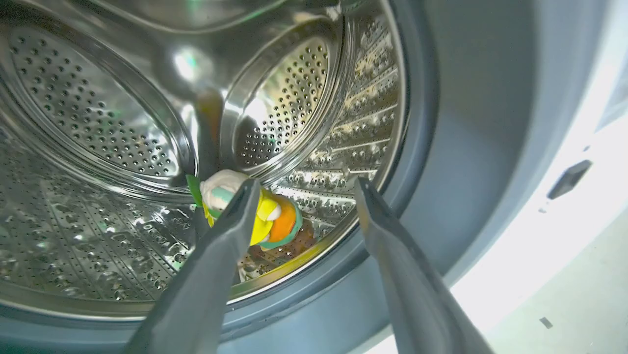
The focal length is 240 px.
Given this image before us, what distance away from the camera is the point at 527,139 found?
0.319 feet

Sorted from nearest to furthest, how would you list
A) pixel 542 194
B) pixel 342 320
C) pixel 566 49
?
pixel 566 49
pixel 542 194
pixel 342 320

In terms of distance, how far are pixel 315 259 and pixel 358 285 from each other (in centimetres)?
6.1

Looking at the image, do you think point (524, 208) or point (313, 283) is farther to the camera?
point (313, 283)

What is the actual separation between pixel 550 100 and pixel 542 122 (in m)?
0.011

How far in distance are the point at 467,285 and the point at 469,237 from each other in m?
0.081

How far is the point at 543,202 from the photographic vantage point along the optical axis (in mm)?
143

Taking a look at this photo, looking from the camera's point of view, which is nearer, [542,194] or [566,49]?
[566,49]

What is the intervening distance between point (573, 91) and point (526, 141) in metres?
0.026

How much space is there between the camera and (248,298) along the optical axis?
25.7 cm

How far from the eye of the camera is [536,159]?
0.362 ft

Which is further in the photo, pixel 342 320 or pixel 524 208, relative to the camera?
pixel 342 320

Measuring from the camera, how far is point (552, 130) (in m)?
0.102

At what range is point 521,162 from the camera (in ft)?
0.343

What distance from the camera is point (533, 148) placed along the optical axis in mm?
103

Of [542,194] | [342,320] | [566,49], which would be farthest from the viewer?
[342,320]

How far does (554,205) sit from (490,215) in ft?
0.229

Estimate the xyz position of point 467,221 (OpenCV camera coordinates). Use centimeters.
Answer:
(9.1, 2.9, 13.7)

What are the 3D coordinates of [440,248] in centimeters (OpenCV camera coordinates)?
(8.4, 5.0, 15.4)

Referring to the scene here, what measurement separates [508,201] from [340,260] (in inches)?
6.32

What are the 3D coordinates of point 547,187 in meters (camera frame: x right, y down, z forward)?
(0.138, 0.009, 0.134)

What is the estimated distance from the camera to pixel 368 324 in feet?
0.631

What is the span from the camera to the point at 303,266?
26.4 cm
